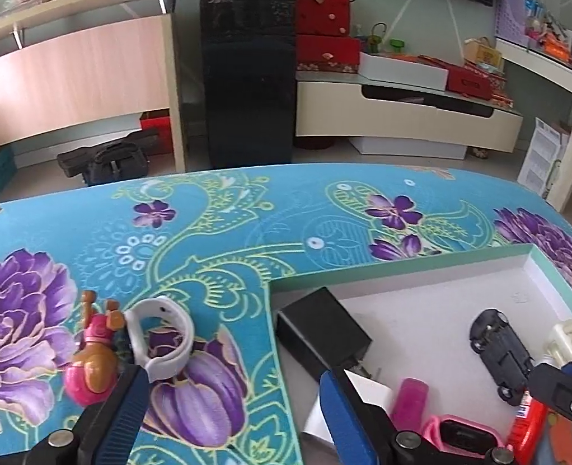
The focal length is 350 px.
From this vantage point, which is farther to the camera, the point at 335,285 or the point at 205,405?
the point at 335,285

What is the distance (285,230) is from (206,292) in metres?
0.098

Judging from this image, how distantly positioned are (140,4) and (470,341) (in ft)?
5.221

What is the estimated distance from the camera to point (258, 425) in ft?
0.587

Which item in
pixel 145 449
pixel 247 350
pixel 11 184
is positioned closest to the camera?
pixel 145 449

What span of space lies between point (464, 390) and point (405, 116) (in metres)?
1.379

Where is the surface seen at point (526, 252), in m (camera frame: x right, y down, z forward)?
(0.258, 0.010, 0.300)

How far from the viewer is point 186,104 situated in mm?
1370

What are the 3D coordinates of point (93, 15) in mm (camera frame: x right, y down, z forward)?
(-757, -980, 1094)

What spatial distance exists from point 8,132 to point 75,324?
1429 mm

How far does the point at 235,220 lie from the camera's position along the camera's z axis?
32.2 cm

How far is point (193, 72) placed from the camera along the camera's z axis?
130.4cm

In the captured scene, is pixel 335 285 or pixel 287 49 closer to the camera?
pixel 335 285

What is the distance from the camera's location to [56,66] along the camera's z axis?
1.009 m

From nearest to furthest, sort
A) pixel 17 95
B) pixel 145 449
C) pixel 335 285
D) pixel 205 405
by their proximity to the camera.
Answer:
pixel 145 449 → pixel 205 405 → pixel 335 285 → pixel 17 95

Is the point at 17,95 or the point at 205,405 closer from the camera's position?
the point at 205,405

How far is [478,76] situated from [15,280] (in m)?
1.954

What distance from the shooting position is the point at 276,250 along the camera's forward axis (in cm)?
29.6

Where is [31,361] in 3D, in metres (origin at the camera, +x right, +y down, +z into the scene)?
(-0.183, 0.090, 0.185)

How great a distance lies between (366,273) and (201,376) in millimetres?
140

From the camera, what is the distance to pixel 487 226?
359 mm

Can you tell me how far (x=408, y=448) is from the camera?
0.069 m

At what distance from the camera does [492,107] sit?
1.454 meters
